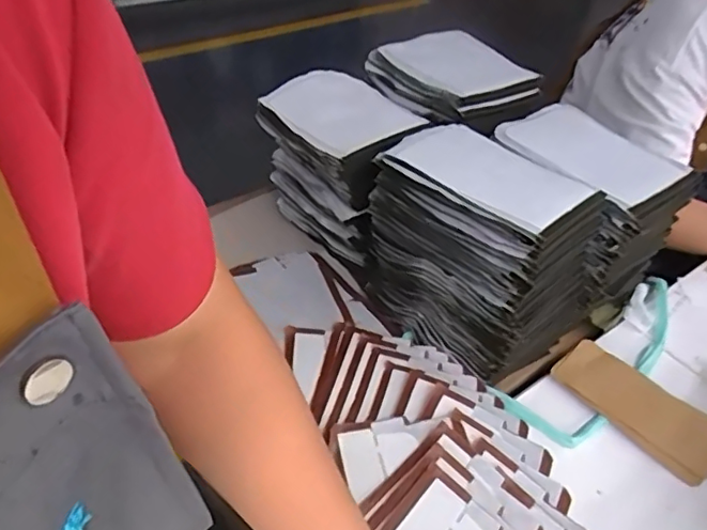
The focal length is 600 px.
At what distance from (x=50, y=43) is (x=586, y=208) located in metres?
0.475

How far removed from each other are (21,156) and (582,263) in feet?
1.741

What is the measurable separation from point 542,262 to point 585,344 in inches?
7.55

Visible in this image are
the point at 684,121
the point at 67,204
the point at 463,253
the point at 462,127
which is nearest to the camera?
the point at 67,204

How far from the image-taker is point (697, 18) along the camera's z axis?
0.783m

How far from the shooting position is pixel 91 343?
0.175 m

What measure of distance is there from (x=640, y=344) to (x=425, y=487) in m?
0.325

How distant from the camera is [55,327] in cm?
16.5

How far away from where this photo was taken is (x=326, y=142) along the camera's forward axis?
0.668 m

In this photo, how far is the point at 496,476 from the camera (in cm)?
52.0

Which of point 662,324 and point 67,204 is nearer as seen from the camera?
point 67,204

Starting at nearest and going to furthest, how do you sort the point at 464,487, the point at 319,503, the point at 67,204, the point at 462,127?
the point at 67,204 < the point at 319,503 < the point at 464,487 < the point at 462,127

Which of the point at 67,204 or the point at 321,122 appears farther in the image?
the point at 321,122

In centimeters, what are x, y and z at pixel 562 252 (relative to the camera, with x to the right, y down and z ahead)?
(18.6, -1.1, 52.6)

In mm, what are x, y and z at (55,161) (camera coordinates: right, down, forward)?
(-83, -29, 170)

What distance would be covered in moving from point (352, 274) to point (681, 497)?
0.425m

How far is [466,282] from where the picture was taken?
55.9 centimetres

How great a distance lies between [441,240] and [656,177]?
234 mm

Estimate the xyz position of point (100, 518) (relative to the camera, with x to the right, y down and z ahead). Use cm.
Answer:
(-8.6, 8.6, 20.6)

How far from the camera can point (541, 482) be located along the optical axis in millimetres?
531

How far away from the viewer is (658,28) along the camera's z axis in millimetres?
818

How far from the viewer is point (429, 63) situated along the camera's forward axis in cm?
87.4

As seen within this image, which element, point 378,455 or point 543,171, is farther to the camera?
point 543,171
